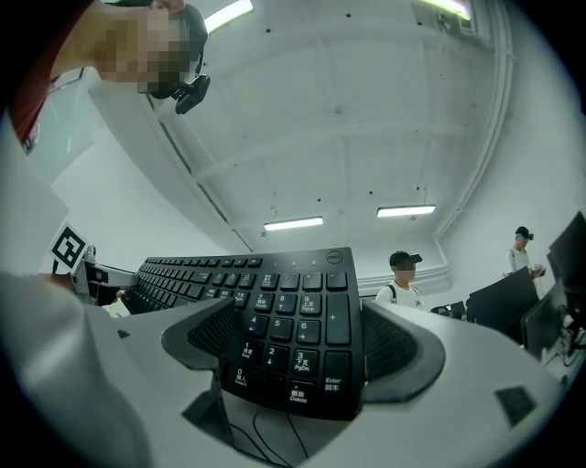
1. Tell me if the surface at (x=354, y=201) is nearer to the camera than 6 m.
Yes
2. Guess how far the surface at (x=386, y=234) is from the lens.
About 3.2 m
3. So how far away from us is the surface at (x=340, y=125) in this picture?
About 1.6 m
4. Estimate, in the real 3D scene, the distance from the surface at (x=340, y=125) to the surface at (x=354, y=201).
About 1.5 m
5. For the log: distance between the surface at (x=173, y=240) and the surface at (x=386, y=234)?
About 4.6 m
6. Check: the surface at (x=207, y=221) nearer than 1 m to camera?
No
